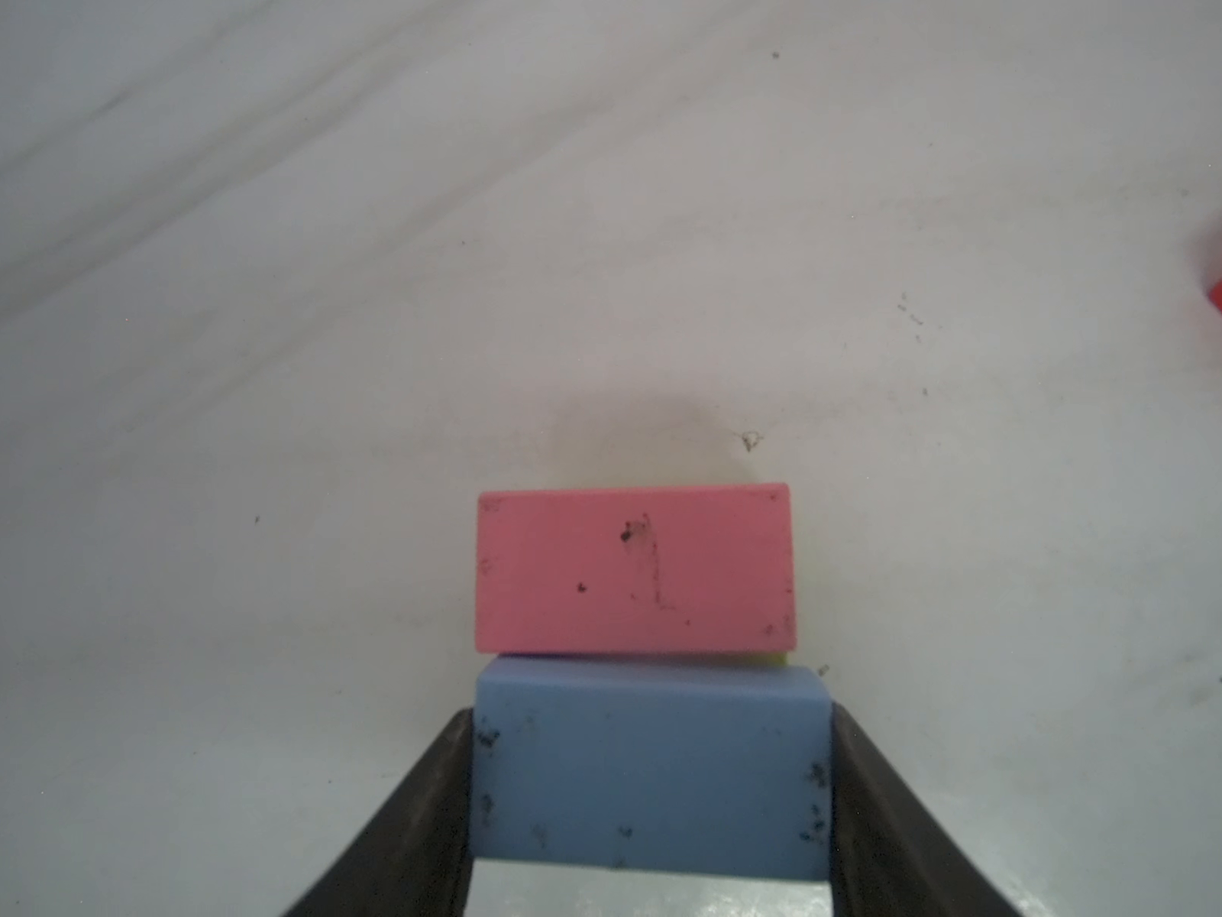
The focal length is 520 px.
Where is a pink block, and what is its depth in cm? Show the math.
Position in the image: (644, 568)
Edges: (477, 571), (793, 568)
Size in the image = √((793 − 477)² + (571 − 568)²) = 316 px
True size ≈ 6.0 cm
Distance = focal length × true size ÷ size in the image = 520 × 6.0 ÷ 316 = 9.9 cm
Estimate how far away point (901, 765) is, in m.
0.12
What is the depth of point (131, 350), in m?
0.15
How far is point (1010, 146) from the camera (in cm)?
12.9
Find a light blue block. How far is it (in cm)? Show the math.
Position in the image: (639, 766)
Edges: (473, 761), (829, 775)
Size in the image = √((829 − 473)² + (775 − 761)²) = 356 px
True size ≈ 6.0 cm
Distance = focal length × true size ÷ size in the image = 520 × 6.0 ÷ 356 = 8.8 cm
